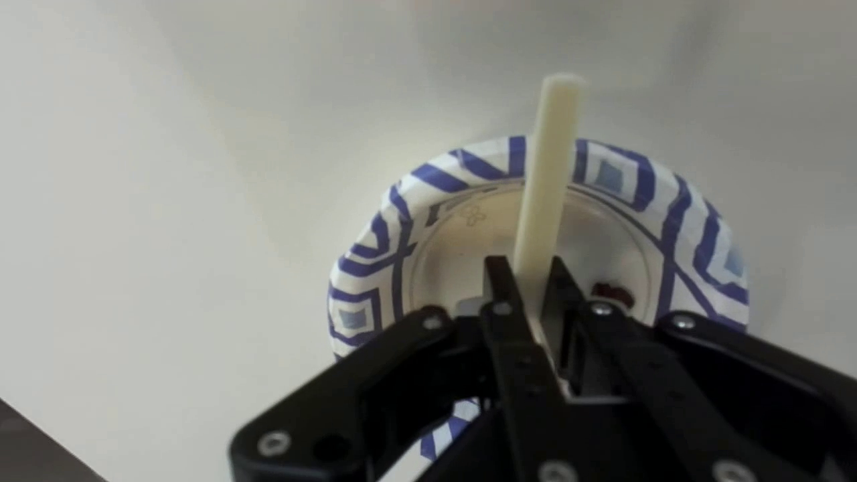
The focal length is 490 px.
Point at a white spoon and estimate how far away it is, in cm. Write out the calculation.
Position in the image: (550, 153)
Endpoints: (531, 300), (561, 74)
Apparent size = sqrt((561 - 531)^2 + (300 - 74)^2) = 228 px
True size ≈ 6.9 cm
Distance = focal length * true size / apparent size = 490 * 6.9 / 228 = 14.8 cm
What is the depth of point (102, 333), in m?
0.249
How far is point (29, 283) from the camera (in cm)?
23.9
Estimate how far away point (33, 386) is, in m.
0.271
